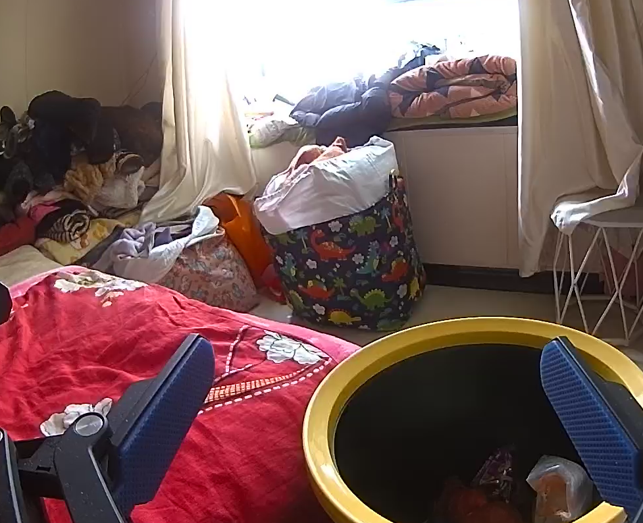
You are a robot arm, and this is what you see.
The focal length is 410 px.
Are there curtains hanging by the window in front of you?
Yes, there are
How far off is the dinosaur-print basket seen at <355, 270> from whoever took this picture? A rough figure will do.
1.3 meters.
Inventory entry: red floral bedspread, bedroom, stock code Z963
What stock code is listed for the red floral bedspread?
Z963
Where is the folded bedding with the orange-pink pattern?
On the window ledge
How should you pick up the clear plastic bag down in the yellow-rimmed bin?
Reach down inside the rim and pinch the bag gently so it doesn't tear.
